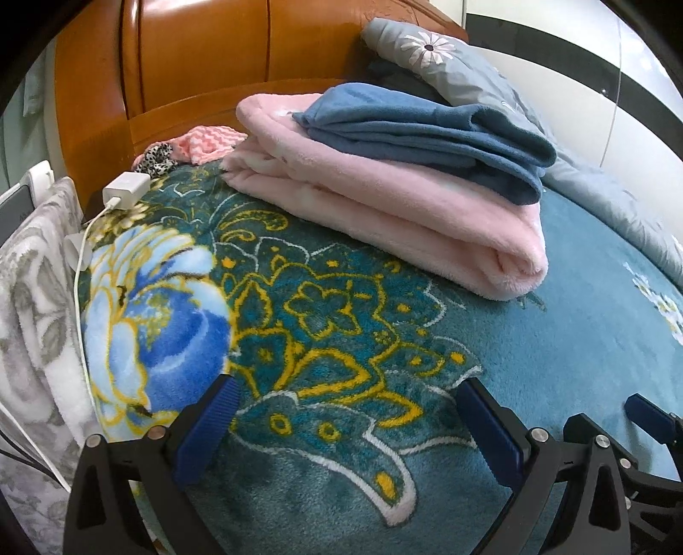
> How much distance separates the camera from the spot at pixel column 363, row 204?
Approx. 16.6 cm
> At what distance from the camera does the spot at pixel column 153, row 307 appear?
Approx. 12.9 cm
> Pick the nearer of the spot at pixel column 347, row 431 and the spot at pixel column 194, row 285.
The spot at pixel column 347, row 431
> Could you estimate how far the spot at pixel column 345, row 382 is from the camera?
Approx. 11.2 cm
> Compute the depth of the spot at pixel column 352, row 174 in camera coordinates.
Approx. 15.7 cm
